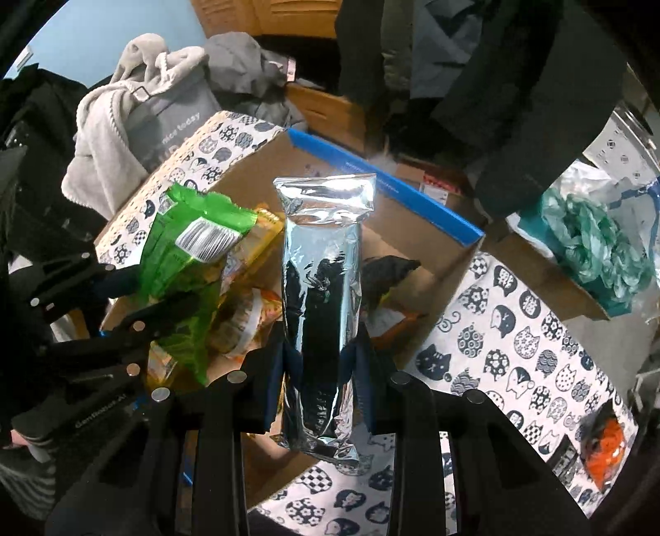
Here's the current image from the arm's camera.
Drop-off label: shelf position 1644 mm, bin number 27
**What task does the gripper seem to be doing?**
It seems to be moving a packaged item into or out of a cardboard box.

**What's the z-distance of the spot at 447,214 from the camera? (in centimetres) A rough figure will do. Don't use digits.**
Eighteen centimetres.

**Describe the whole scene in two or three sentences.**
A black gripper holds a shiny silver foil packet above an open cardboard box containing colourful snack-like packages. The box sits on a white cloth printed with dark cartoon animals. Around it are a grey fleecy item, dark clothing, wooden furniture and another box holding crumpled plastic bags.

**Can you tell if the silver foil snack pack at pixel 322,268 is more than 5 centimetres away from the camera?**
Yes.

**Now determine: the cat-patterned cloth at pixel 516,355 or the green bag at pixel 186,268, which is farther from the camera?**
The cat-patterned cloth.

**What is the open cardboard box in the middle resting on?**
A white patterned cloth

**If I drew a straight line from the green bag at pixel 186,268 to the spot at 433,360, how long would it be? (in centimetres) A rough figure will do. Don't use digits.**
Twenty-four centimetres.

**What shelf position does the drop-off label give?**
The label gives a shelf position of 1644 mm.

